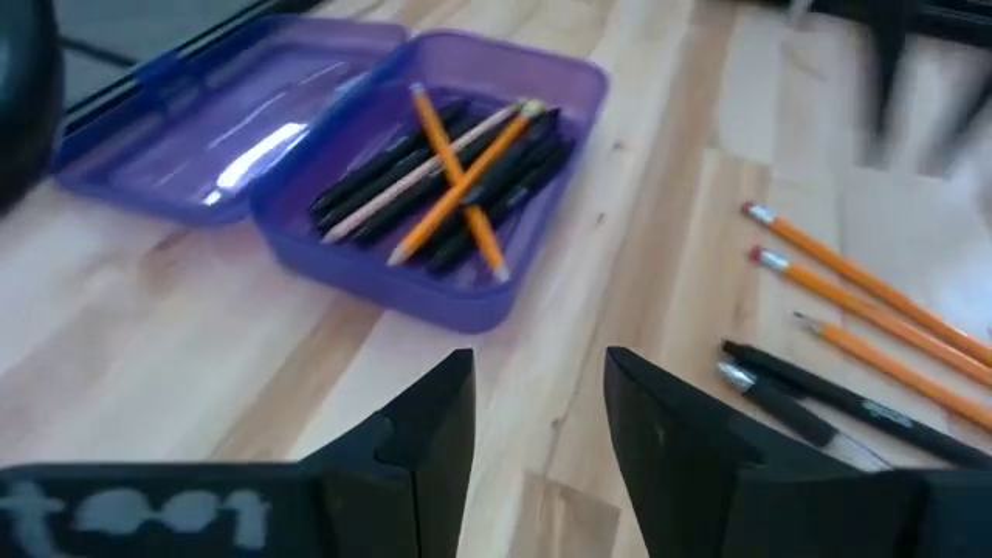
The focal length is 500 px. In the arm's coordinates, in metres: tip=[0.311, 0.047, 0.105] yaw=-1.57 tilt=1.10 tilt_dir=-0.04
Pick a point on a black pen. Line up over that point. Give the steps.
Black pen: at (794, 378)
Spot straight below the gripper: (501, 529)
Error right in the image ~ 0.134 m
Error up in the image ~ 0.064 m
Image right, in the arm's axes = (cos(yaw), sin(yaw)) = (cos(-1.57), sin(-1.57)) = (0.001, -1.000)
Image up, in the arm's axes = (-sin(yaw), cos(yaw)) = (1.000, 0.001)
Move = error right * image right + error up * image up = 0.134 * (0.001, -1.000) + 0.064 * (1.000, 0.001) = (0.064, -0.134) m
New position = tip + move = (0.311, 0.047) + (0.064, -0.134) = (0.375, -0.087) m
Distance to move = sqrt(0.064**2 + (-0.134)**2) = 0.148 m
Lined up before moving (within 0.02 m)? 0.148 >= 0.02, so no
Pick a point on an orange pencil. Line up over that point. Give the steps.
Orange pencil: at (955, 338)
Spot straight below the gripper: (501, 529)
Error right in the image ~ 0.235 m
Error up in the image ~ 0.095 m
Image right, in the arm's axes = (cos(yaw), sin(yaw)) = (cos(-1.57), sin(-1.57)) = (0.001, -1.000)
Image up, in the arm's axes = (-sin(yaw), cos(yaw)) = (1.000, 0.001)
Move = error right * image right + error up * image up = 0.235 * (0.001, -1.000) + 0.095 * (1.000, 0.001) = (0.095, -0.235) m
New position = tip + move = (0.311, 0.047) + (0.095, -0.235) = (0.406, -0.188) m
Distance to move = sqrt(0.095**2 + (-0.235)**2) = 0.253 m
Lined up before moving (within 0.02 m)? 0.253 >= 0.02, so no
